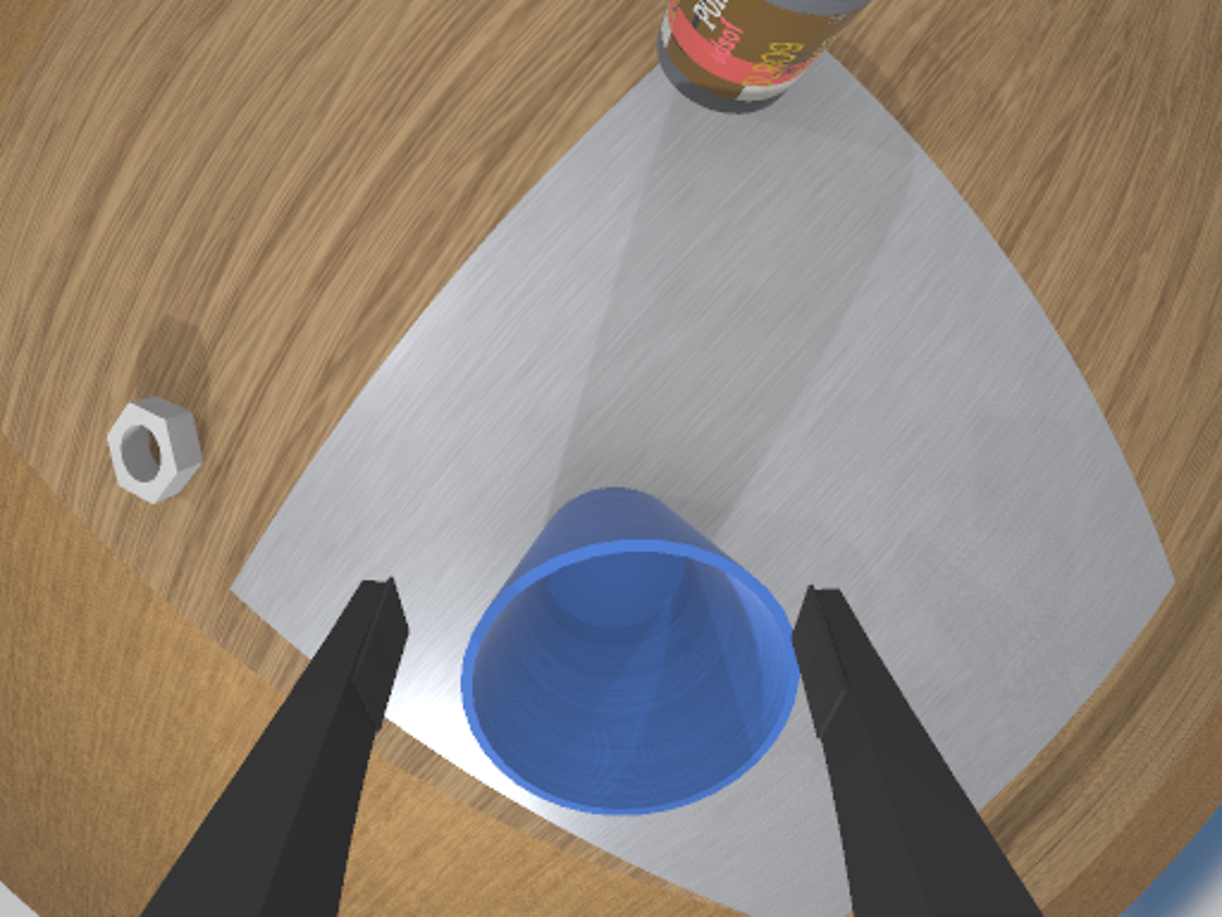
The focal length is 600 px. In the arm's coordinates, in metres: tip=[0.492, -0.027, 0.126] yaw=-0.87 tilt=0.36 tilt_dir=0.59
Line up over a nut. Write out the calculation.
Nut: pixel (139, 454)
Spot straight below the gripper: (595, 536)
Gap right in the image ≈ -0.203 m
Gap up in the image ≈ 0.008 m
Image right, in the arm's axes = (cos(yaw), sin(yaw)) = (cos(-0.87), sin(-0.87)) = (0.645, -0.764)
Image up, in the arm's axes = (-sin(yaw), cos(yaw)) = (0.764, 0.645)
Move = gap right × image right + gap up × image up = -0.203 × (0.645, -0.764) + 0.008 × (0.764, 0.645) = (-0.125, 0.160) m
New position = tip + move = (0.492, -0.027) + (-0.125, 0.160) = (0.367, 0.133) m
Length of the move = √((-0.125)² + 0.160²) = 0.203 m
Already lined up (within 0.02 m)? 0.203 ≥ 0.02, so no
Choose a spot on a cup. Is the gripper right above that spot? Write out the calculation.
Cup: pixel (628, 662)
Spot straight below the gripper: (595, 536)
Gap right in the image ≈ 0.014 m
Gap up in the image ≈ -0.067 m
Image right, in the arm's axes = (cos(yaw), sin(yaw)) = (cos(-0.87), sin(-0.87)) = (0.645, -0.764)
Image up, in the arm's axes = (-sin(yaw), cos(yaw)) = (0.764, 0.645)
Move = gap right × image right + gap up × image up = 0.014 × (0.645, -0.764) + (-0.067) × (0.764, 0.645) = (-0.042, -0.054) m
New position = tip + move = (0.492, -0.027) + (-0.042, -0.054) = (0.450, -0.081) m
Length of the move = √((-0.042)² + (-0.054)²) = 0.068 m
Lined up (within 0.02 m)? 0.068 ≥ 0.02, so no
